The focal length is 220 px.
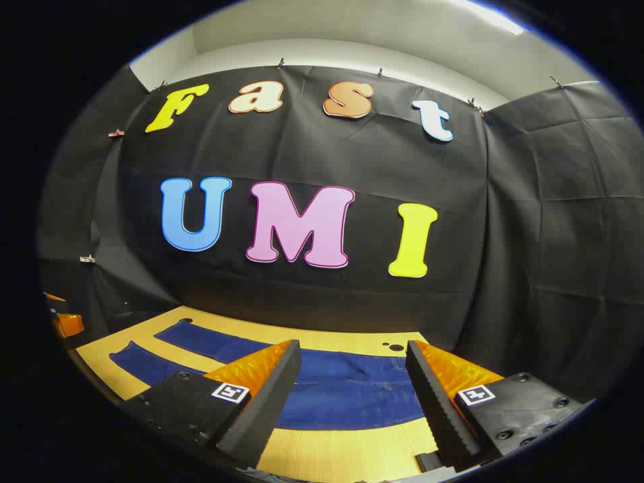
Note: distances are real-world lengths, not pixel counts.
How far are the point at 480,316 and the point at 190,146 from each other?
1485mm

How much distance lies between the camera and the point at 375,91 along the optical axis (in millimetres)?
709

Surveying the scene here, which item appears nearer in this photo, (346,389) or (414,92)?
(346,389)

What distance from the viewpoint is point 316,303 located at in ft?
2.437

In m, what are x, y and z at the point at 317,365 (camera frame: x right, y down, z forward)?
(-0.025, 0.404, 0.522)

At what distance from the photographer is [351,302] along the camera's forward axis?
0.748 meters

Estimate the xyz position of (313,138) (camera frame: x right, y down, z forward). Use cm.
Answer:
(-4.1, -41.9, 69.3)

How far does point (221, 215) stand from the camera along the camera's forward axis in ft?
2.280

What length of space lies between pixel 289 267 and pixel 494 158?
1093 mm

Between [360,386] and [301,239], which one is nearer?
[360,386]

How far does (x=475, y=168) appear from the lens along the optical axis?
0.738 metres

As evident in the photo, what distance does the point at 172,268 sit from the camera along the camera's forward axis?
72.0cm

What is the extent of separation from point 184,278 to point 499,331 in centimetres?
134.8

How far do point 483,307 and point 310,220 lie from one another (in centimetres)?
86.1

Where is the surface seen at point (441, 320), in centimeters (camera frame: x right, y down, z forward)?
(51.6, 39.7, 77.7)

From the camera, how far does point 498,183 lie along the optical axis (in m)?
0.708

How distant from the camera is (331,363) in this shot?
1.771 ft

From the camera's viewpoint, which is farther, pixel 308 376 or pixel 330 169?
pixel 330 169

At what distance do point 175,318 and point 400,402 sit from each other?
834 mm

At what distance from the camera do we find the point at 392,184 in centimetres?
70.9

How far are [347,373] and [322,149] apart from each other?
81.1 centimetres
